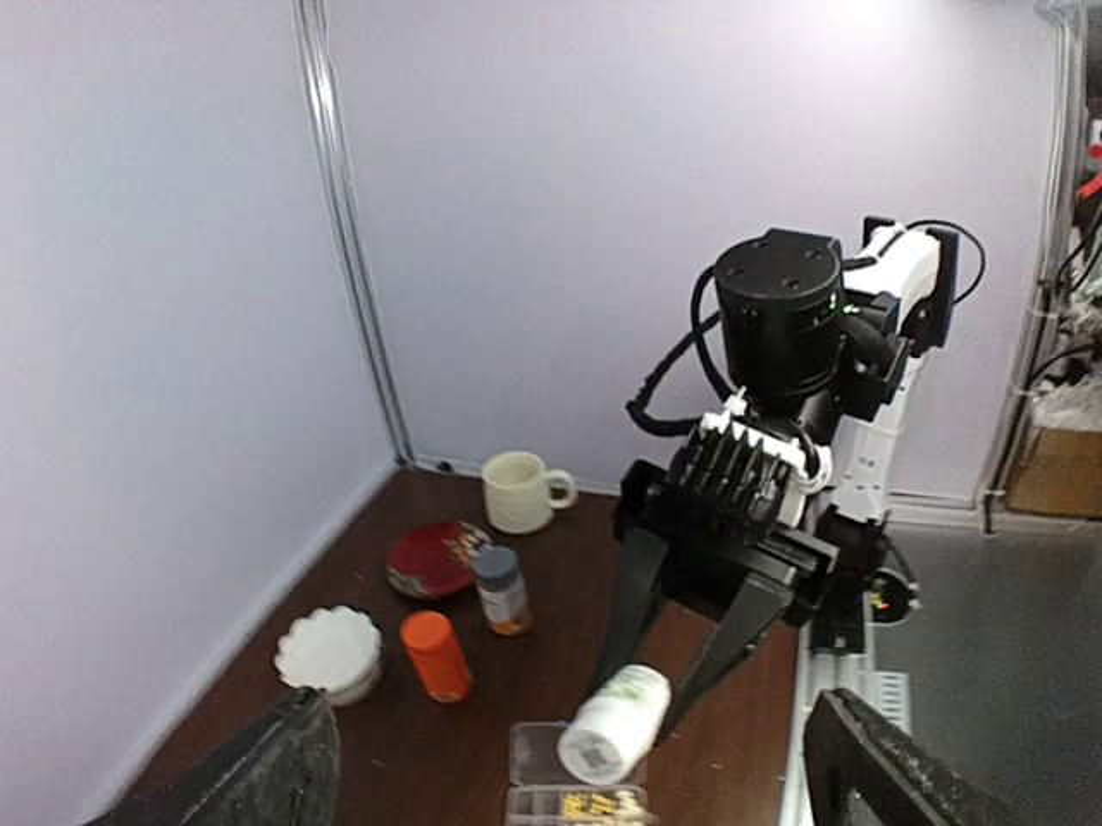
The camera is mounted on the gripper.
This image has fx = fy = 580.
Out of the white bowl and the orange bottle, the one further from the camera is the white bowl.
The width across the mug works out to 13.4 cm.
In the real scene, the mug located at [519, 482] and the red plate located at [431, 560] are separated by 17.7 cm, point to point.
